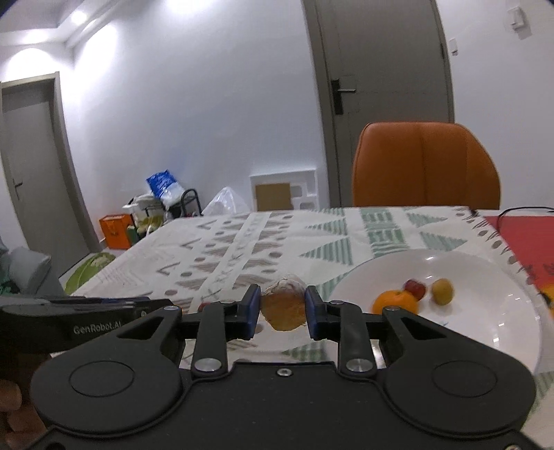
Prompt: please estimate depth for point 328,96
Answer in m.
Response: Roughly 1.476 meters from the viewpoint.

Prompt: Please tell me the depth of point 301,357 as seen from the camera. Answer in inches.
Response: The depth is 8.5 inches.

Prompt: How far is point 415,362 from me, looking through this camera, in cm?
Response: Looks like 5.3 centimeters.

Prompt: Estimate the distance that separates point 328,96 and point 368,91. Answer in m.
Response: Straight line: 0.261 meters.

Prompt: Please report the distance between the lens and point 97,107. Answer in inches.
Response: Somewhere near 71.2 inches.

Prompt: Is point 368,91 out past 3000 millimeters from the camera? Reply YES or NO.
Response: NO

